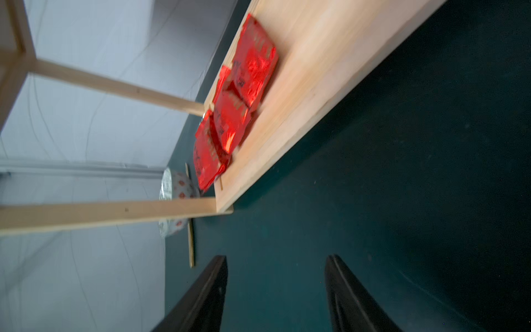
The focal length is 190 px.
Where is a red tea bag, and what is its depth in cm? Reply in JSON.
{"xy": [255, 59], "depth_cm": 16.7}
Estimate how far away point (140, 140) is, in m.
0.547
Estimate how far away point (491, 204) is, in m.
0.081
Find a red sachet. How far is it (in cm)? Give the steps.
Position in the image: (231, 109)
Edge pixels: (220, 141), (238, 97)
Span in the image = sqrt((238 - 220)^2 + (141 - 97)^2) = 48 px
Real span: about 5.1 cm
Depth = focal length * real span / span in the image = 190 * 5.1 / 48 = 20.2 cm
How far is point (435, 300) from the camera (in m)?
0.092
